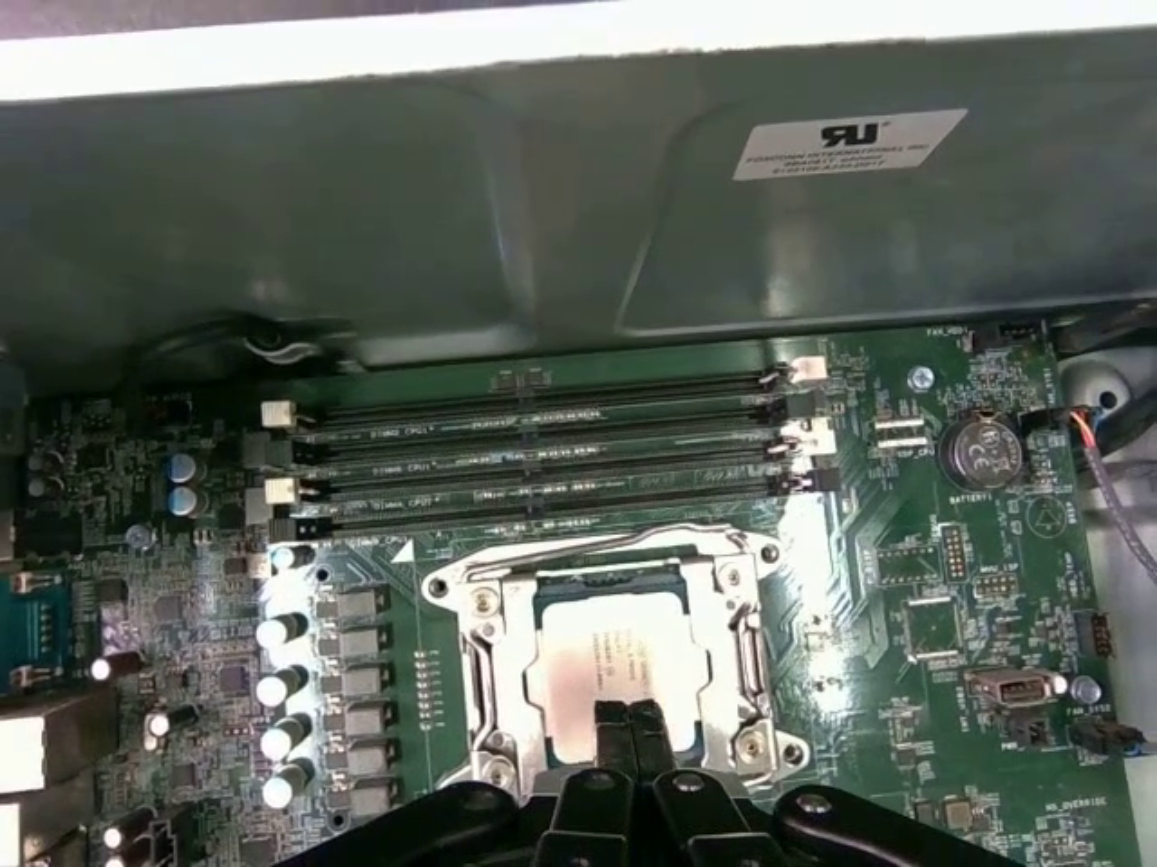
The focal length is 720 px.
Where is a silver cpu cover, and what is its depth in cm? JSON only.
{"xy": [492, 660], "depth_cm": 19.3}
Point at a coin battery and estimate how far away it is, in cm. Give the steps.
Pixel: (982, 448)
Edge pixels: (935, 450), (1022, 450)
Size in the image = 1022 - 935 = 87 px
Physical size ≈ 2.4 cm
Distance = focal length × physical size / size in the image = 720 × 2.4 / 87 = 19.9 cm
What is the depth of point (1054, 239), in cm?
15.8
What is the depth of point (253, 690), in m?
0.195
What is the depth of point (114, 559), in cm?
19.8
